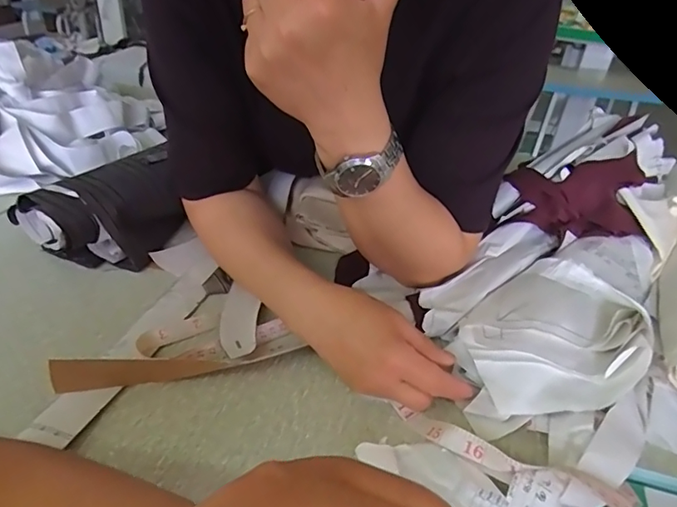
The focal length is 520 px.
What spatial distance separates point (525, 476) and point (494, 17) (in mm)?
346

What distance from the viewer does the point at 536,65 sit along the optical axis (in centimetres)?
44.4

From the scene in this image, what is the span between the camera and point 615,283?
498mm

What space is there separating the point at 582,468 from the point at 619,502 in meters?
0.028

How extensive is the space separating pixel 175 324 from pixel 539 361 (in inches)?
12.64

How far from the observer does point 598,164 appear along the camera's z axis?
0.562 meters

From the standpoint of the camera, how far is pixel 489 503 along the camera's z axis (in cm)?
35.5

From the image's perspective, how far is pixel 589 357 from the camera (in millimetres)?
440

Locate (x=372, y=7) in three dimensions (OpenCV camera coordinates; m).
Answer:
(0.021, -0.151, 0.317)

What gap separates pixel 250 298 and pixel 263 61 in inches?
9.96

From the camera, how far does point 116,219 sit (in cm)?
50.6

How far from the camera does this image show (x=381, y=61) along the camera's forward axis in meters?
0.339

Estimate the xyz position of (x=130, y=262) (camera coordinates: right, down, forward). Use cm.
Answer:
(-22.4, 0.9, 55.6)

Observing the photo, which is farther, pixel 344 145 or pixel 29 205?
pixel 29 205

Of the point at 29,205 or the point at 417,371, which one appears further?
the point at 29,205

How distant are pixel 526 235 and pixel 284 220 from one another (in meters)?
0.269

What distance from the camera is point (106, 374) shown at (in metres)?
0.397

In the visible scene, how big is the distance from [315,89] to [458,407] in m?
0.270

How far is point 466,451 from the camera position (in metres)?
0.378

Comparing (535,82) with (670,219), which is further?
(670,219)

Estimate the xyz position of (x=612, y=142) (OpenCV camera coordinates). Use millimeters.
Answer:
(302, -122, 568)

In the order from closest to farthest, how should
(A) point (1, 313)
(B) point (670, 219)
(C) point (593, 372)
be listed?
(C) point (593, 372), (A) point (1, 313), (B) point (670, 219)

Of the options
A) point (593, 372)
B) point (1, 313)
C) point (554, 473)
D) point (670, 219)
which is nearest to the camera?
point (554, 473)
